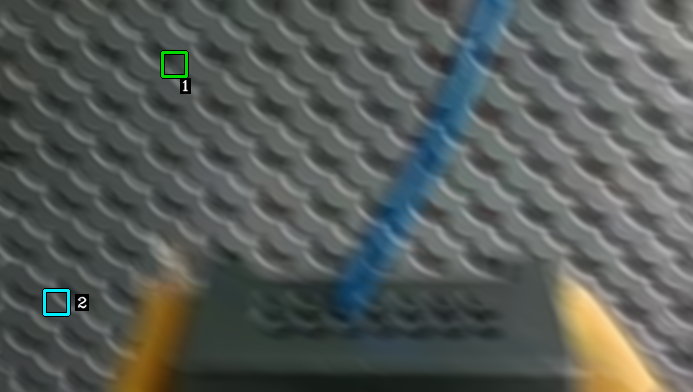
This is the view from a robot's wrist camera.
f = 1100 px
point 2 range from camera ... 439 mm.
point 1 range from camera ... 400 mm.
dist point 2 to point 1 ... 111 mm.
